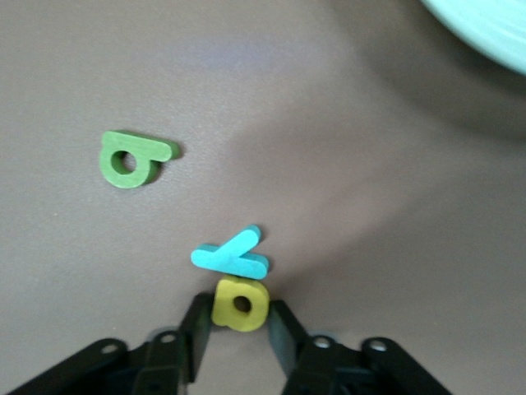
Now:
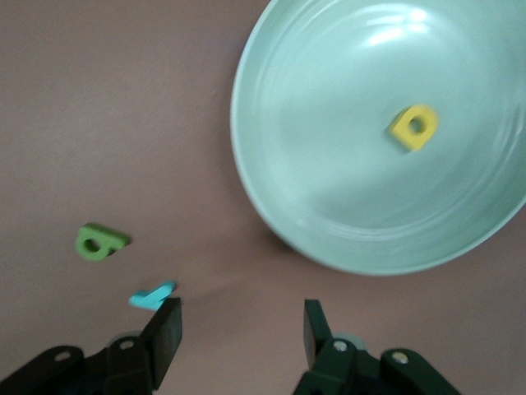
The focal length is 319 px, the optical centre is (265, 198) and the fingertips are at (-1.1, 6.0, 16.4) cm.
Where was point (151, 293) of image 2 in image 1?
[224, 245]
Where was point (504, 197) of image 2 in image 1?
out of view
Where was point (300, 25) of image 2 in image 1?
out of view
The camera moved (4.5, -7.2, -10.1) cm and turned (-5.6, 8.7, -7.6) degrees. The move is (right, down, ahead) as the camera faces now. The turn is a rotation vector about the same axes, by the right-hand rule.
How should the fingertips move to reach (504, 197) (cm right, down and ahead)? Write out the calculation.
Match in image 1: out of view, so can't triangulate
Depth ≈ 20.7 cm
Right of the camera ≈ 15.7 cm
Down from the camera ≈ -0.1 cm
Offset = (right, down, depth) - fingertips = (15.7, -0.1, 20.7) - (-1.1, 6.0, 16.4) = (16.8, -6.1, 4.3) cm
Would closing now pinch that exact spot? no
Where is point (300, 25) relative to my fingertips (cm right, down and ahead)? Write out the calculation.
Match in image 1: out of view, so can't triangulate
Depth ≈ 18.6 cm
Right of the camera = (x - centre x) * depth / focal length = (300 - 265) * 18.6 / 319 = 2.0 cm
Down from the camera = (y - centre y) * depth / focal length = (25 - 198) * 18.6 / 319 = -10.1 cm
Offset = (right, down, depth) - fingertips = (2.0, -10.1, 18.6) - (-1.1, 6.0, 16.4) = (3.1, -16.1, 2.2) cm
Would closing now pinch that exact spot? no
